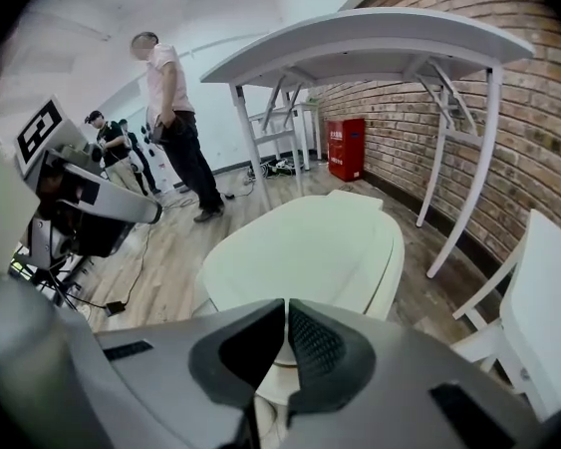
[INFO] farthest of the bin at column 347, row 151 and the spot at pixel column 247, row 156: the spot at pixel column 247, row 156
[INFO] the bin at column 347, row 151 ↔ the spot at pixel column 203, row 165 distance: 1195 mm
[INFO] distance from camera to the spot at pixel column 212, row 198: 1211 mm
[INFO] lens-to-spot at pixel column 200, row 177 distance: 1052 mm
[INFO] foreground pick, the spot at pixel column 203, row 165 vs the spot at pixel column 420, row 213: the spot at pixel column 420, row 213
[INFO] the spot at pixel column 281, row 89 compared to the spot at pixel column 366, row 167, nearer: the spot at pixel column 281, row 89
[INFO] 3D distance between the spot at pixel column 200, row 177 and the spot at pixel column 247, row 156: 1563 mm
